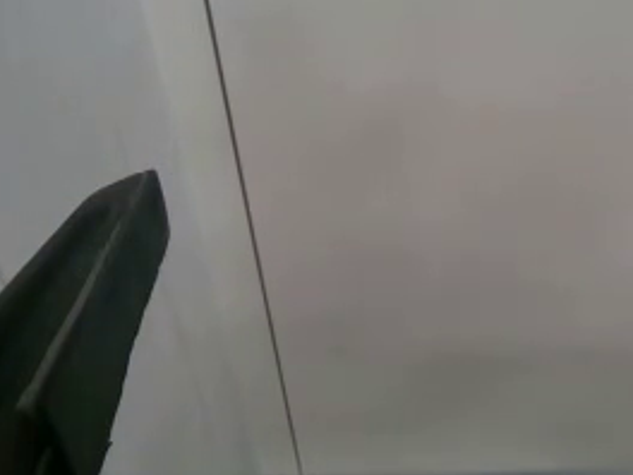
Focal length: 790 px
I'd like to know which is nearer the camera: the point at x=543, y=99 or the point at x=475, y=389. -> The point at x=543, y=99
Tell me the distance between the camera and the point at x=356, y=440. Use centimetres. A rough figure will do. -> 73 centimetres
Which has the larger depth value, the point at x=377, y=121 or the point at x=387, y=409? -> The point at x=387, y=409
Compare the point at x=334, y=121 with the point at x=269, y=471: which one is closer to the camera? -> The point at x=334, y=121
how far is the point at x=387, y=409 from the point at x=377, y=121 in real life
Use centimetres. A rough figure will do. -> 31 centimetres
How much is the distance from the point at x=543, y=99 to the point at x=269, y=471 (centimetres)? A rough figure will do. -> 49 centimetres
